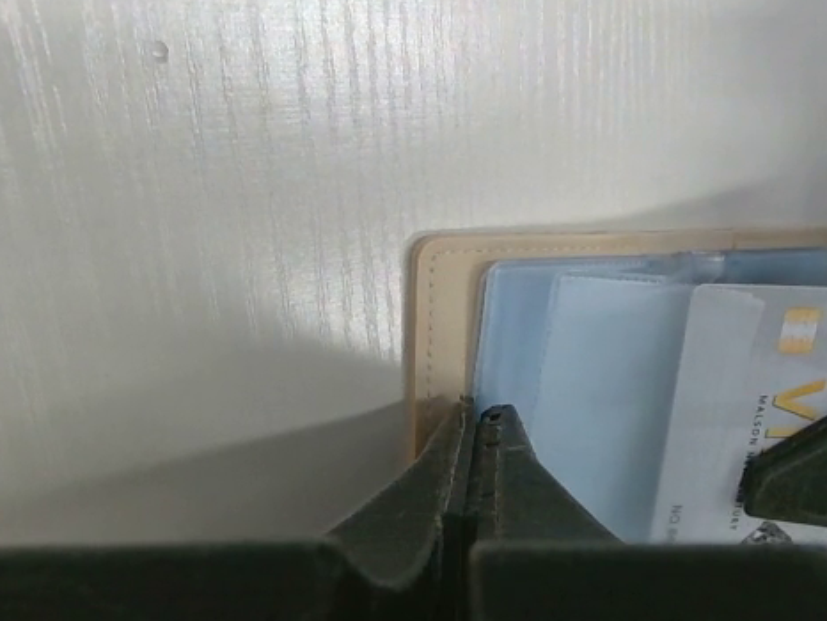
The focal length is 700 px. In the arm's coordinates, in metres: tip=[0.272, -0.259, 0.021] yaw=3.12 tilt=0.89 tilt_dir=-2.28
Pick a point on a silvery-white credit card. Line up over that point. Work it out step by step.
Silvery-white credit card: at (776, 355)
Going straight down, the gripper lands at: (472, 412)
Offset right in the picture ≈ 0.060 m
Offset up in the picture ≈ 0.010 m
Picture right, in the arm's axes = (cos(yaw), sin(yaw)) = (cos(3.12), sin(3.12)) = (-1.000, 0.022)
Picture up, in the arm's axes = (-sin(yaw), cos(yaw)) = (-0.022, -1.000)
Move = offset right * picture right + offset up * picture up = 0.060 * (-1.000, 0.022) + 0.010 * (-0.022, -1.000) = (-0.060, -0.009) m
New position = tip + move = (0.272, -0.259) + (-0.060, -0.009) = (0.212, -0.268) m
Length of the move = sqrt((-0.060)^2 + (-0.009)^2) = 0.061 m
Lined up before the move (within 0.02 m)? 0.061 >= 0.02, so no
